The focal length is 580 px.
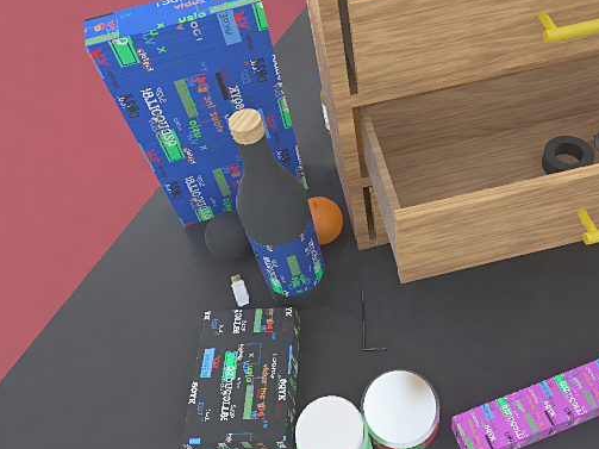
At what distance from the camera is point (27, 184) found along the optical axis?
7.136 feet

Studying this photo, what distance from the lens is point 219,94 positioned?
0.701 meters

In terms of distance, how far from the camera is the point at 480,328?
2.282 feet

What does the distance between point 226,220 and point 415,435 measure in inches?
13.89

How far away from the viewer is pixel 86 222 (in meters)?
2.019

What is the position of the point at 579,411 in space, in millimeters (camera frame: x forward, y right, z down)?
(585, 288, 193)

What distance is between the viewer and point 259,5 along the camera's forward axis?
0.622 m

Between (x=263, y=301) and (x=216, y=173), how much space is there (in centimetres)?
18.5

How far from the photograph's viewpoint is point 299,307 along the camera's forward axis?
74.7 cm

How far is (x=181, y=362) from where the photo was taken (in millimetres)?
742

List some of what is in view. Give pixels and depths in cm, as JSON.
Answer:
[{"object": "box", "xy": [244, 382], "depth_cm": 67.0}]

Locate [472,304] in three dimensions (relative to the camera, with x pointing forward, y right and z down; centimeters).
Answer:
(71.6, 21.6, 10.0)

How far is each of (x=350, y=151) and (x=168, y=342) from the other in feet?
1.115

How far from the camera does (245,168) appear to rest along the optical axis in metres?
0.575
